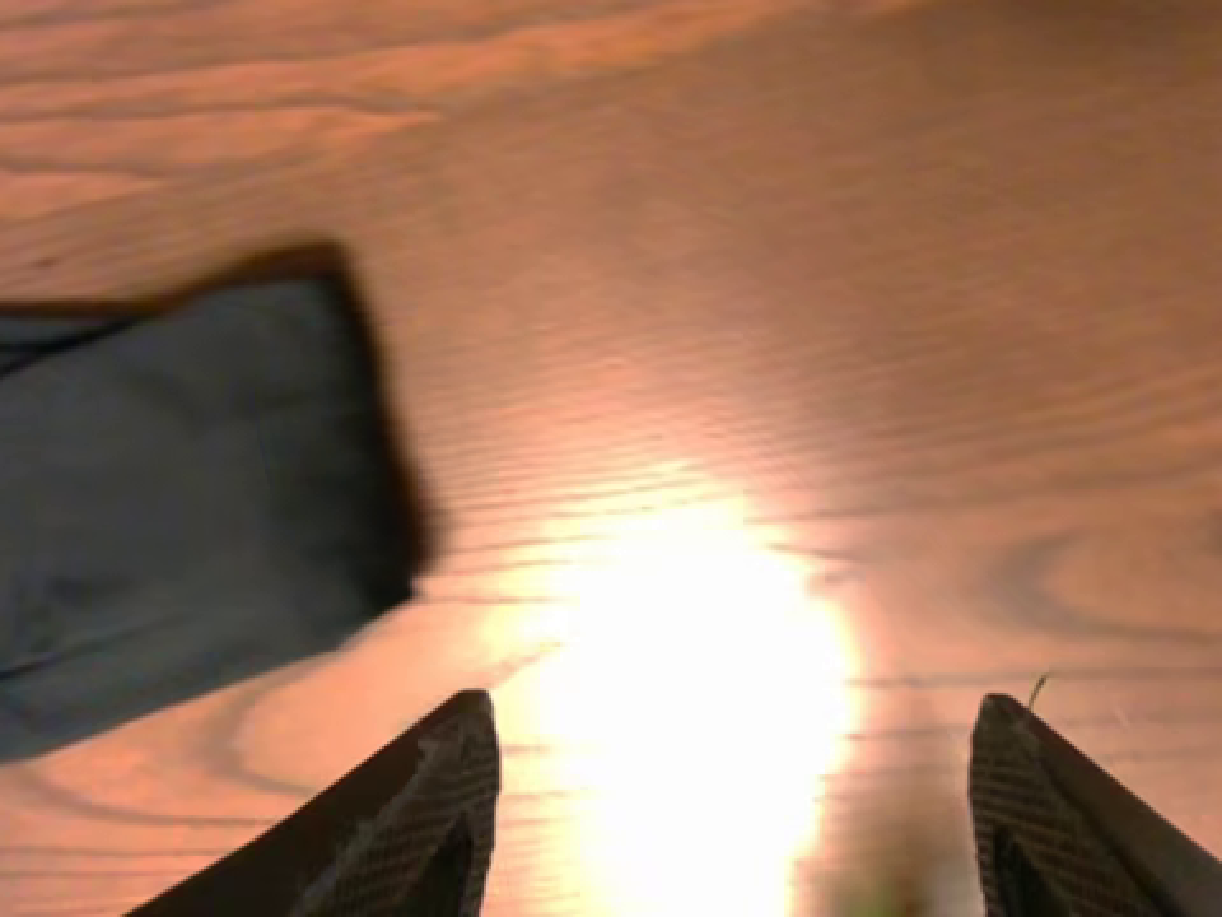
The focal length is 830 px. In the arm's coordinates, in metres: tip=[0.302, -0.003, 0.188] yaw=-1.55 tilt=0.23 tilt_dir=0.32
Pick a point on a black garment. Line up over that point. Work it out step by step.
Black garment: at (174, 536)
Going straight down, the gripper lands at: (778, 434)
Offset right in the image: about -0.206 m
Offset up in the image: about -0.034 m
Image right, in the arm's axes = (cos(yaw), sin(yaw)) = (cos(-1.55), sin(-1.55)) = (0.021, -1.000)
Image up, in the arm's axes = (-sin(yaw), cos(yaw)) = (1.000, 0.021)
Move = offset right * image right + offset up * image up = -0.206 * (0.021, -1.000) + (-0.034) * (1.000, 0.021) = (-0.038, 0.205) m
Target = tip + move = (0.302, -0.003) + (-0.038, 0.205) = (0.264, 0.202) m
Length of the move = sqrt((-0.038)^2 + 0.205^2) = 0.208 m
Lined up already (within 0.02 m)? 0.208 >= 0.02, so no
